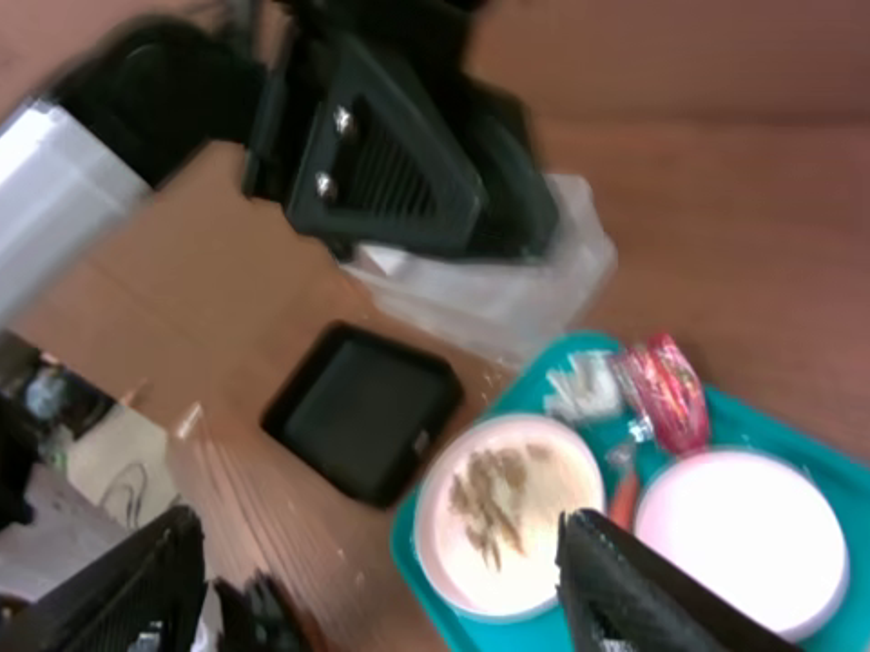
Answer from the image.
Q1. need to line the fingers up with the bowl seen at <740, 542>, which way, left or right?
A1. Right, I think.

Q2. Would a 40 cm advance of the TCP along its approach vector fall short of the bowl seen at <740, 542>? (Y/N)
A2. N.

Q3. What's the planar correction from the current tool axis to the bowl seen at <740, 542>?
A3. You'd move 24.4 cm to the right and 23.1 cm down.

